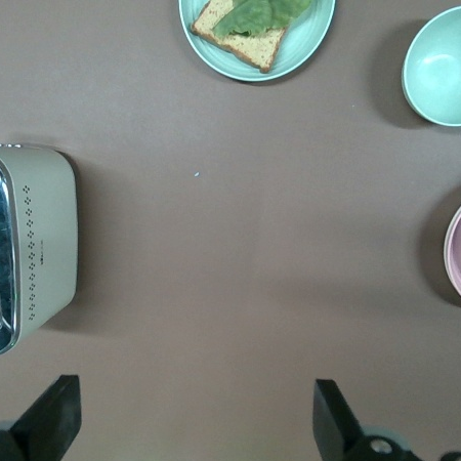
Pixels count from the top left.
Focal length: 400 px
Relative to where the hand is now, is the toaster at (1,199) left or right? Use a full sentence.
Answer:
Relative to the gripper, the toaster is on the left.
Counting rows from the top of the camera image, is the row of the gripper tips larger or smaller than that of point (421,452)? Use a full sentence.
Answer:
The row number is smaller for the gripper tips.
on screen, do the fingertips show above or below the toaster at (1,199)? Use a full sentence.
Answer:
The fingertips appear below the toaster at (1,199) in the image.
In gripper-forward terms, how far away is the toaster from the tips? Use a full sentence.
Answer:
Along where the gripper points, the separation between its tips and the toaster is 27.0 cm.
